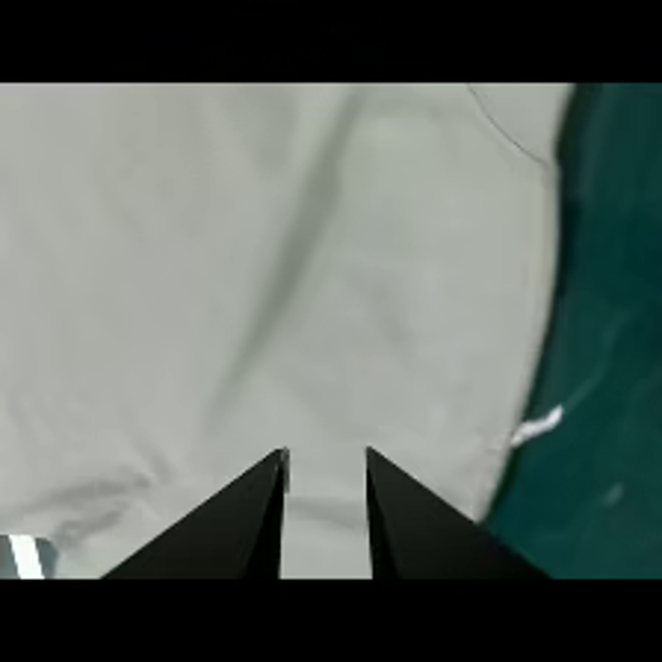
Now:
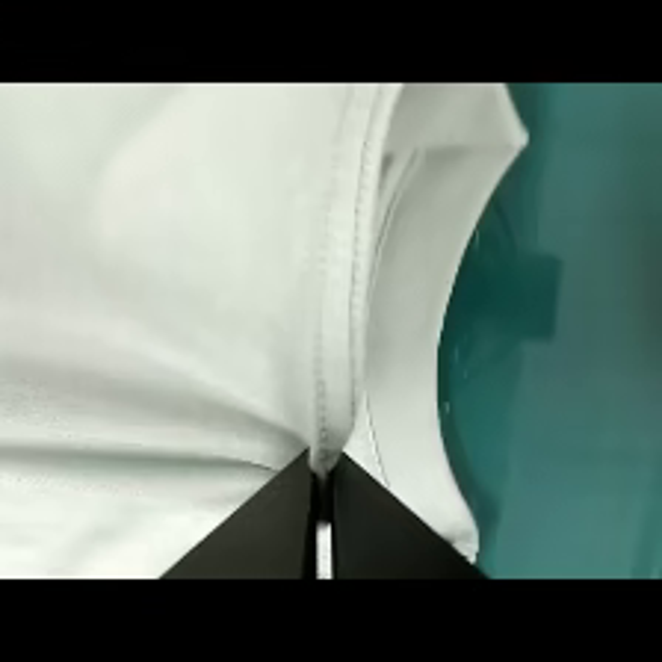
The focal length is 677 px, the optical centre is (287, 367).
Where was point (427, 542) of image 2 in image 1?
on the gripper
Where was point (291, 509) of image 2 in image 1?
on the gripper
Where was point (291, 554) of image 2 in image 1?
on the gripper
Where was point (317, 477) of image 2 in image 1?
on the gripper
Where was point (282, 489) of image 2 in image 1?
on the gripper
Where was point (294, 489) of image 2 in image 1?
on the gripper
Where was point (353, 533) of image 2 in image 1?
on the gripper
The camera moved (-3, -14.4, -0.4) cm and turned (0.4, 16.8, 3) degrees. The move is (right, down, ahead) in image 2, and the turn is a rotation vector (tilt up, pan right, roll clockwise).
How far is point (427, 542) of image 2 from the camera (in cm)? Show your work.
Same point in image 1: it moves with the camera, so can't triangulate
Estimated depth ≈ 11.4 cm
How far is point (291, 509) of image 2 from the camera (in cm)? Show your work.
Same point in image 1: it moves with the camera, so can't triangulate
Estimated depth ≈ 12.9 cm
